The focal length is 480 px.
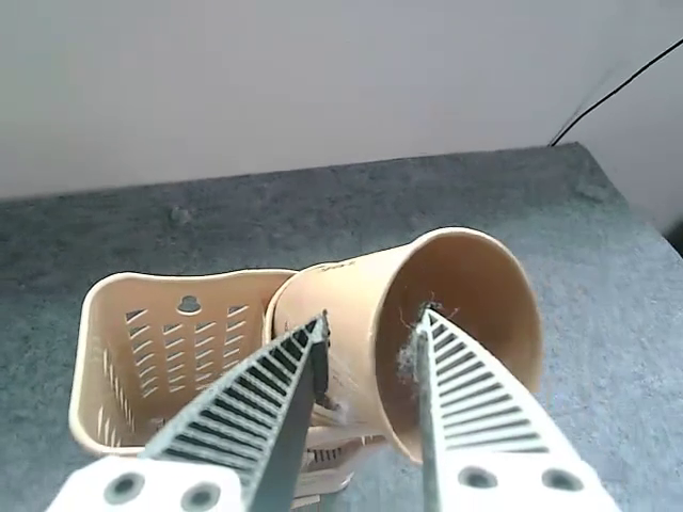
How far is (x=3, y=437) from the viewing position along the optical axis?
0.965 feet

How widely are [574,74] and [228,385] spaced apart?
1.938 ft

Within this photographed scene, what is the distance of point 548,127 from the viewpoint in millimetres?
622

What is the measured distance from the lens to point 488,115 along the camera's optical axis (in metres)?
0.56

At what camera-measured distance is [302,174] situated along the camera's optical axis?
1.648 feet

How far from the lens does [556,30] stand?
0.49 m

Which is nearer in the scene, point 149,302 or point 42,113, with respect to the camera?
point 149,302

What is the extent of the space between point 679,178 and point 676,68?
1.108 ft

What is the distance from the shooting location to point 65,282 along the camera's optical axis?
14.38 inches

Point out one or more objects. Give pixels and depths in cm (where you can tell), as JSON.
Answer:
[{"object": "basket", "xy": [160, 351], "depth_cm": 26.0}, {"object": "cup", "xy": [478, 286]}]

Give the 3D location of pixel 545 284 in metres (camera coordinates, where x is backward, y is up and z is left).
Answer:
(-0.490, -0.029, -0.207)

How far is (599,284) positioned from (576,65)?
0.814 feet

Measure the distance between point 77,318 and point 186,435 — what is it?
31.0 centimetres

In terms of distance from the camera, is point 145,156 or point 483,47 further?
point 483,47

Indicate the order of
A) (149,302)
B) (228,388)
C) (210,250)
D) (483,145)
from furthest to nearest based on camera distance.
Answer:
(483,145)
(210,250)
(149,302)
(228,388)

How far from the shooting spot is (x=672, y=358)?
46.8 cm

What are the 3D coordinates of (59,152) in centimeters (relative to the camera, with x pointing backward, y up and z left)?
(-38.5, 8.2, 22.4)

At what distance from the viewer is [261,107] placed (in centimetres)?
42.6
